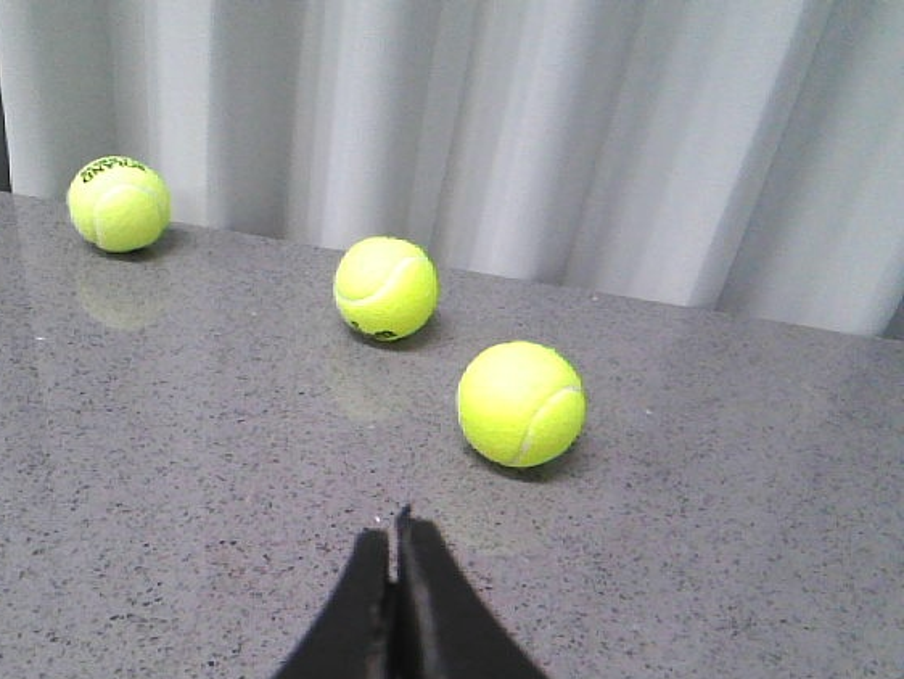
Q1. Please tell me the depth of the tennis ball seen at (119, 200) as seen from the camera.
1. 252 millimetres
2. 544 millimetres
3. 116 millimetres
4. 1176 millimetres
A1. 2

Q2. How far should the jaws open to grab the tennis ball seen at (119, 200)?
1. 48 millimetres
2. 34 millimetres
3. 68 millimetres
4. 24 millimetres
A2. 3

